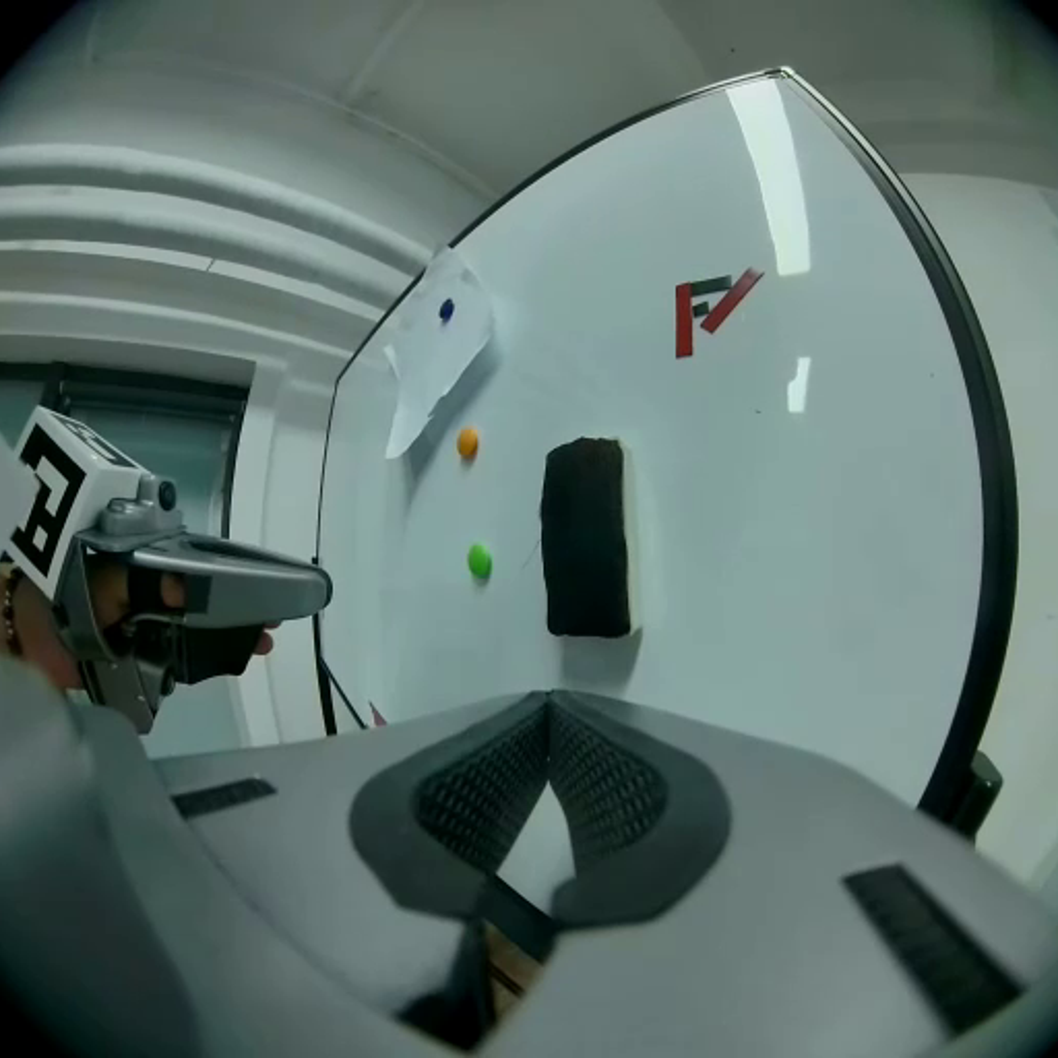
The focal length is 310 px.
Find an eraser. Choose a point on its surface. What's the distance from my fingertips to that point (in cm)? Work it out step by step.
Where the fingertips would meet: at (528, 679), depth ~ 10.7 cm
Eraser: at (587, 538), depth ~ 16.5 cm
Ahead = object depth - fingertip depth = 16.5 - 10.7 = 5.8 cm
Right of the fingertips ~ 2.8 cm
Down from the fingertips ~ -5.0 cm
Straight-line distance = sqrt(ahead**2 + right**2 + down**2) = sqrt(5.8**2 + 2.8**2 + (-5.0)**2) = 8.2 cm
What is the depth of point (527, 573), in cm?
24.2
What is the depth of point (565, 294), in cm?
23.2
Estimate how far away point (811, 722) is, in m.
0.112
